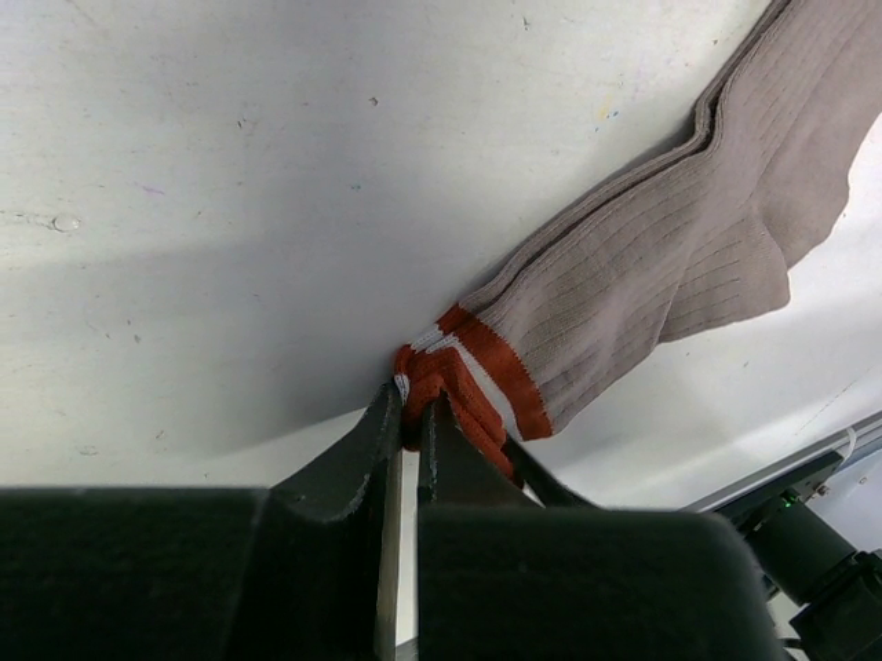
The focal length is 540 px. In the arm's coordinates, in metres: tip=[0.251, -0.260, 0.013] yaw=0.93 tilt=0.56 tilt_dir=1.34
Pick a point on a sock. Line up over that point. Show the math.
Sock: at (681, 248)
Spot straight below the gripper: (406, 383)
Offset right in the image ≈ 0.090 m
Offset up in the image ≈ 0.025 m
Image right, in the arm's axes = (cos(yaw), sin(yaw)) = (cos(0.93), sin(0.93)) = (0.598, 0.802)
Image up, in the arm's axes = (-sin(yaw), cos(yaw)) = (-0.802, 0.598)
Move = offset right · image right + offset up · image up = 0.090 · (0.598, 0.802) + 0.025 · (-0.802, 0.598) = (0.034, 0.087) m
Target = tip + move = (0.251, -0.260) + (0.034, 0.087) = (0.285, -0.173) m
Distance to move = √(0.034² + 0.087²) = 0.093 m
Lined up to begin with (within 0.02 m)? 0.093 ≥ 0.02, so no
